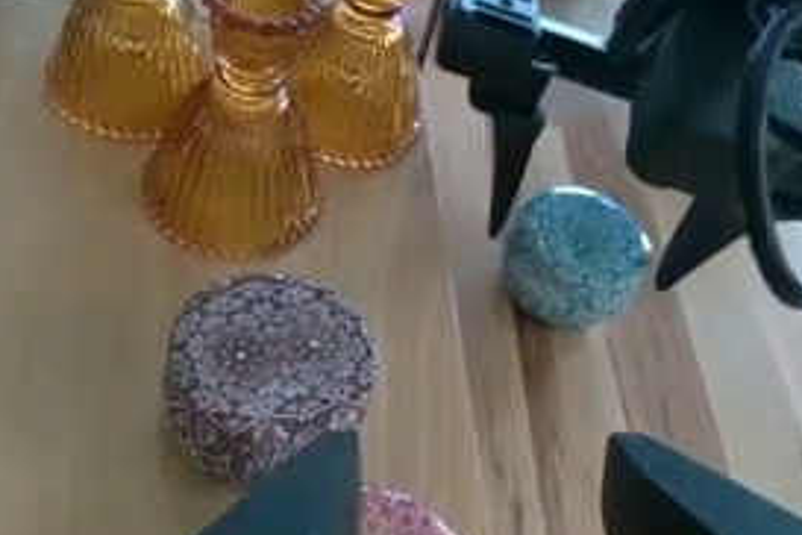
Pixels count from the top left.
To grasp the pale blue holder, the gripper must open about 5.9 cm.
